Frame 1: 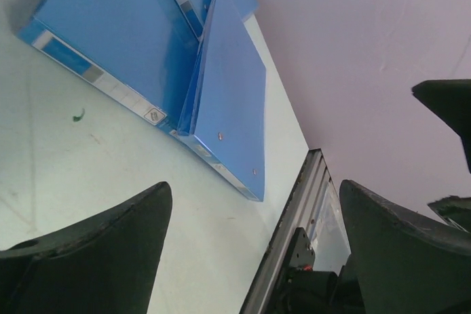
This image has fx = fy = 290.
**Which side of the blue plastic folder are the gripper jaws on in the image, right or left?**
right

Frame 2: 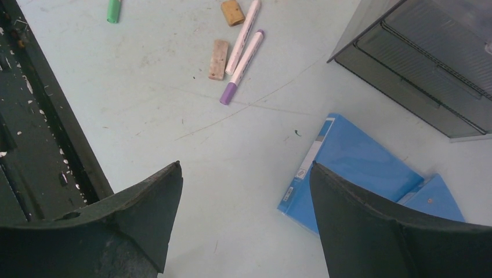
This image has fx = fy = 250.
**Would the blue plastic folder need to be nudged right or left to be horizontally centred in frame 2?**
left

